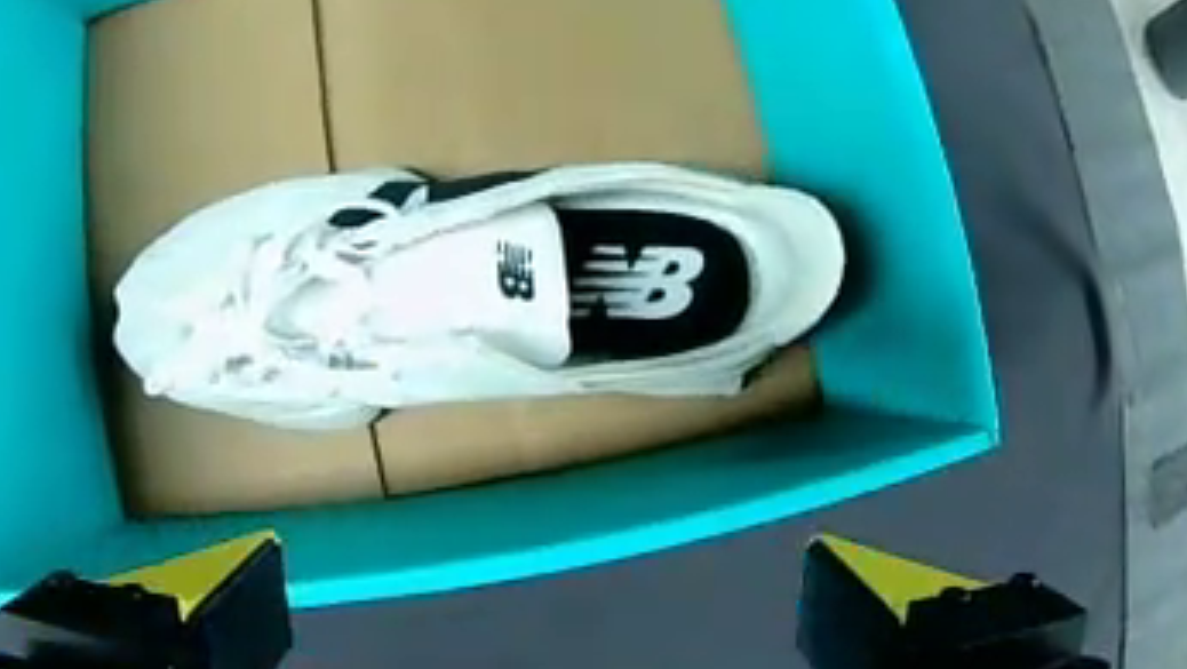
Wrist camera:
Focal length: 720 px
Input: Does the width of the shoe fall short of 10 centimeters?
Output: yes
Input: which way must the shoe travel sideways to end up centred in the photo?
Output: right
